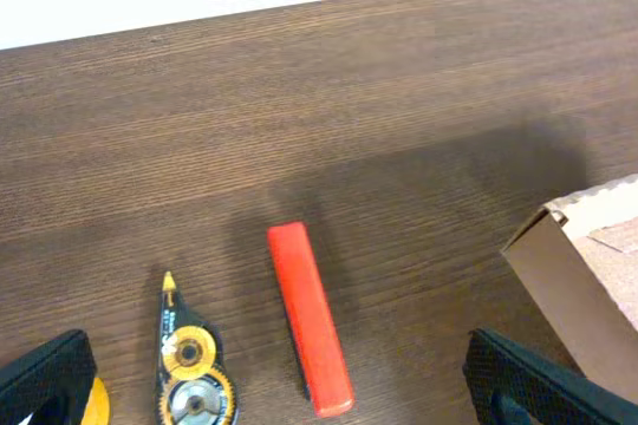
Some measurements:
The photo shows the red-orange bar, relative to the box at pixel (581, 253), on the left.
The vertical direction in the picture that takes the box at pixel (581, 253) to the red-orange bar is down.
